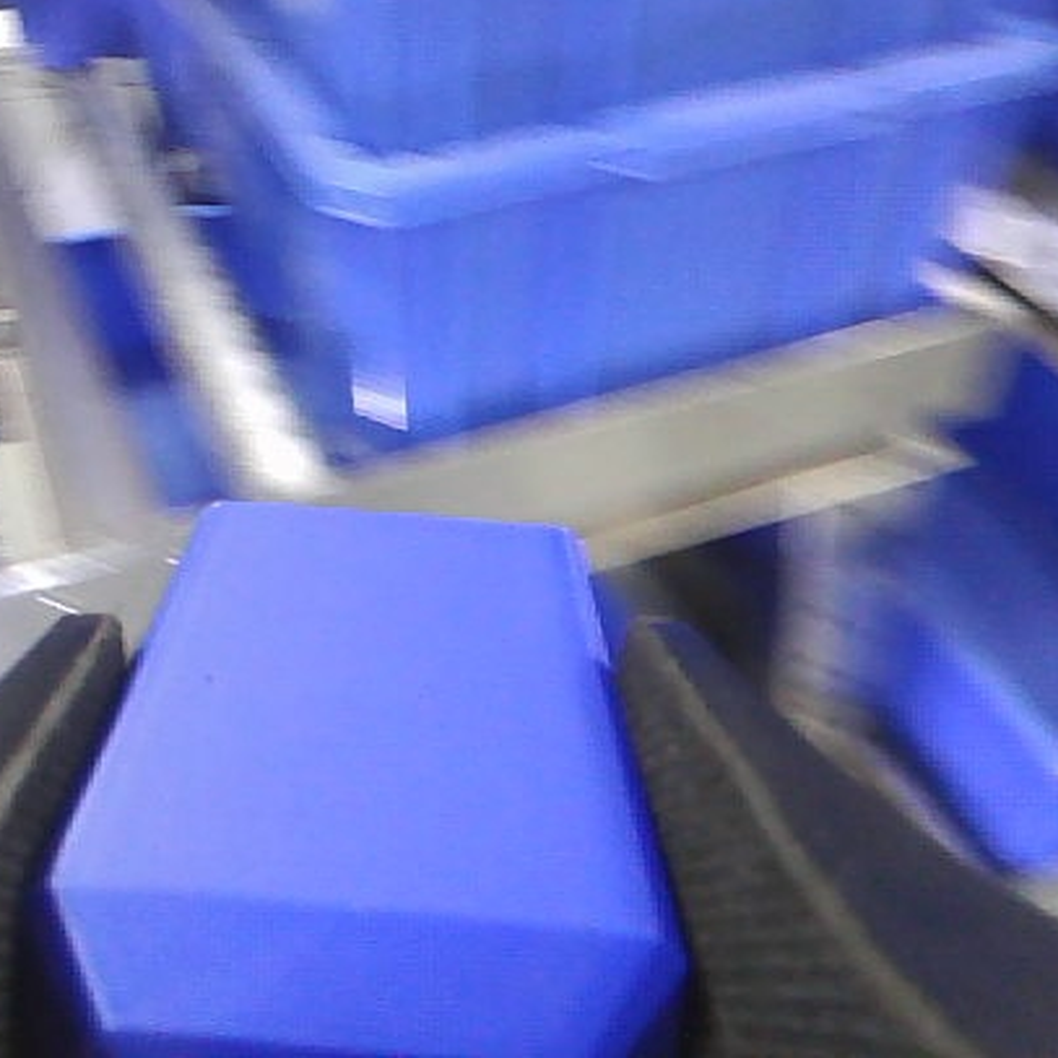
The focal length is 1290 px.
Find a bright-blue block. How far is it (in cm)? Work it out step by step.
Pixel: (365, 812)
Edges: (89, 779), (635, 779)
Span in pixels = 635 − 89 = 546 px
Physical span ≈ 4.2 cm
Distance = focal length × physical span / span in pixels = 1290 × 4.2 / 546 = 9.9 cm
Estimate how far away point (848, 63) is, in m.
0.608
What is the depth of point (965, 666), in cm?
95.3
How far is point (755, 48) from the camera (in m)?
0.584
